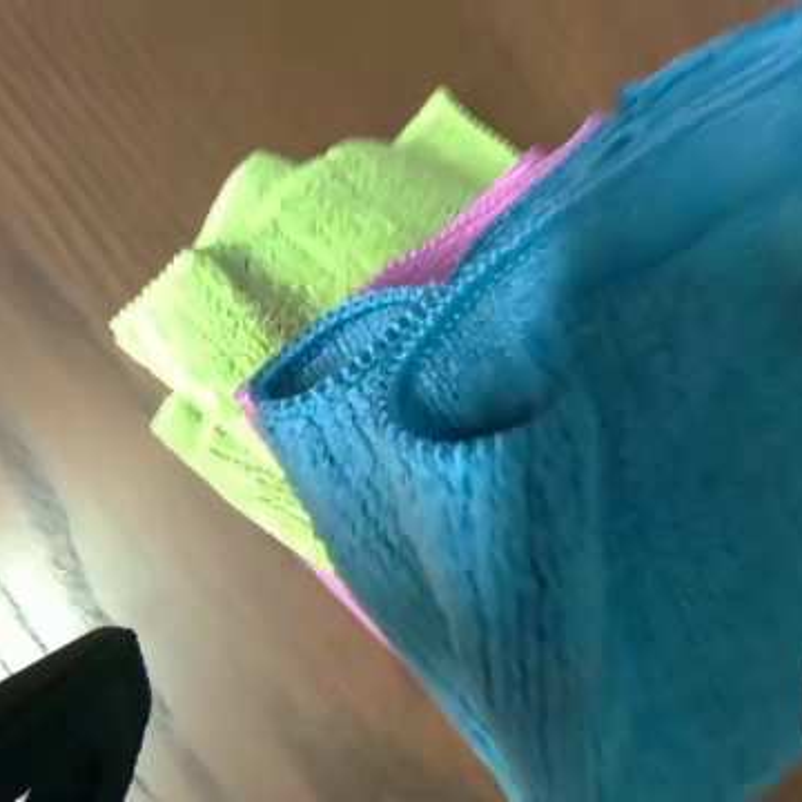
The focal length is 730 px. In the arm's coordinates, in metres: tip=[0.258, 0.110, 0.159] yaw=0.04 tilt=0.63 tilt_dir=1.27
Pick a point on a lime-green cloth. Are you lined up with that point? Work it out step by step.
Lime-green cloth: pixel (281, 243)
Going straight down, the gripper lands at: (349, 555)
Offset right in the picture ~ -0.026 m
Offset up in the picture ~ 0.090 m
Picture right, in the arm's axes = (cos(yaw), sin(yaw)) = (cos(0.04), sin(0.04)) = (0.999, 0.040)
Picture up, in the arm's axes = (-sin(yaw), cos(yaw)) = (-0.040, 0.999)
Move = offset right * picture right + offset up * picture up = -0.026 * (0.999, 0.040) + 0.090 * (-0.040, 0.999) = (-0.030, 0.089) m
New position = tip + move = (0.258, 0.110) + (-0.030, 0.089) = (0.228, 0.199) m
Length of the move = sqrt((-0.030)**2 + 0.089**2) = 0.094 m
Lined up (within 0.02 m)? 0.094 >= 0.02, so no
